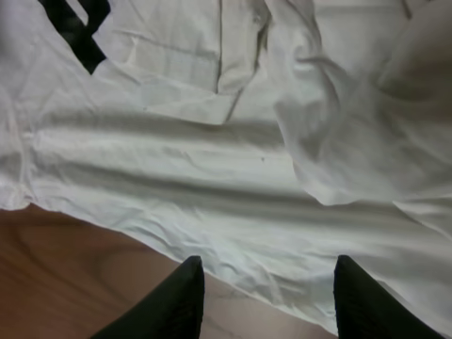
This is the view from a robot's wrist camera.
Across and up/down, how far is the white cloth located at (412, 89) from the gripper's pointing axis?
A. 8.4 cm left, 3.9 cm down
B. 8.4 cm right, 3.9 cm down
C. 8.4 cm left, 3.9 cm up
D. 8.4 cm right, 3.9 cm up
D. 8.4 cm right, 3.9 cm up
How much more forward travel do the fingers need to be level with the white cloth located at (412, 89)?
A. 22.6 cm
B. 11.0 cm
B. 11.0 cm
